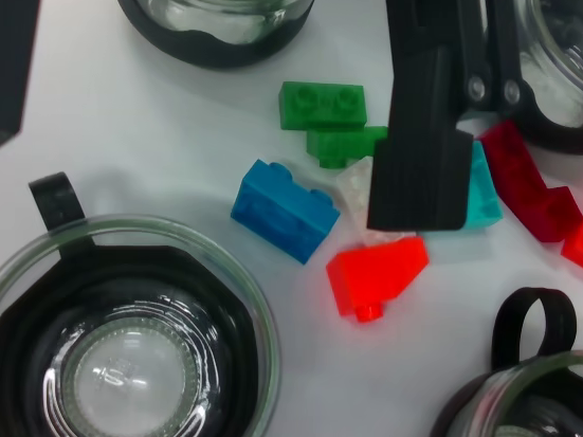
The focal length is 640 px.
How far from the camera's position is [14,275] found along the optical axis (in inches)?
6.41

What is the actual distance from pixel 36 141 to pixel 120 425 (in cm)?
9.9

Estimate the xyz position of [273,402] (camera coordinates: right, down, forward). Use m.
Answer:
(-0.005, 0.049, 0.171)

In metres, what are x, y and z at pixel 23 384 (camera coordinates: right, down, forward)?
(-0.072, 0.045, 0.175)

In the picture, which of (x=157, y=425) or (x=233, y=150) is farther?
(x=233, y=150)

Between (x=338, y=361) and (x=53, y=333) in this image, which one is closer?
(x=53, y=333)

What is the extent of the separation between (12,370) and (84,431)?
2.8 centimetres

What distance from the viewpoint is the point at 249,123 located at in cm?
23.9

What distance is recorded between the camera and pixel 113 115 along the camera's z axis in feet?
0.75

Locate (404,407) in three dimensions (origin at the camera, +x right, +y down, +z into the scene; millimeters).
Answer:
(38, 64, 216)

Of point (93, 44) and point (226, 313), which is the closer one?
point (226, 313)

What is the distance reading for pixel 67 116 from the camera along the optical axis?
224 millimetres

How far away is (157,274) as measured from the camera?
0.626ft

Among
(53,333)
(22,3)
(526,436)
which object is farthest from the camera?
(526,436)

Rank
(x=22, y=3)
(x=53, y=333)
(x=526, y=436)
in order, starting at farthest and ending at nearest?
(x=526, y=436)
(x=53, y=333)
(x=22, y=3)

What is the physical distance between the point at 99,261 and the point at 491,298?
0.14 m

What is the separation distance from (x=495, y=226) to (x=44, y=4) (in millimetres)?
188

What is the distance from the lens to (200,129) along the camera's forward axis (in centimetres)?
23.4

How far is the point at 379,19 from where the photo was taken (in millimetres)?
270

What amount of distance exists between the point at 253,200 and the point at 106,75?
3.05 inches

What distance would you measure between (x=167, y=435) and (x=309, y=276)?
2.75 inches

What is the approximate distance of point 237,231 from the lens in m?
0.22

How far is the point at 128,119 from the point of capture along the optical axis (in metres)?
0.23
